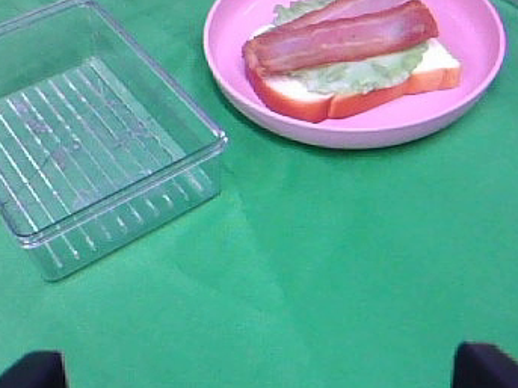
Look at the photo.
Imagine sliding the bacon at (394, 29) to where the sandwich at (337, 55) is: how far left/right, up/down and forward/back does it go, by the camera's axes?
41mm to the left, then 20mm down, then 9mm back
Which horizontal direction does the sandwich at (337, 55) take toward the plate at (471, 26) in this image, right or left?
Right
